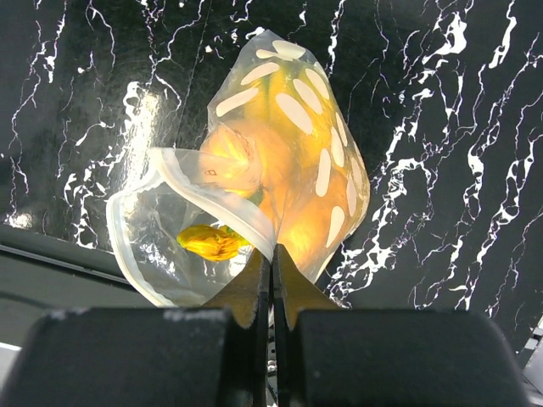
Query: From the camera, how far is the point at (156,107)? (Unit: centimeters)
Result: 35.6 cm.
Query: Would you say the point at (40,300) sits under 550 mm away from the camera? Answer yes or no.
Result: Yes.
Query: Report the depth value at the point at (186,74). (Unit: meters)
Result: 0.348 m.
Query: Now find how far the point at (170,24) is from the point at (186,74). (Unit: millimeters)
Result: 50 mm.
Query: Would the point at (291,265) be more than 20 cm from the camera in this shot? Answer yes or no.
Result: No.
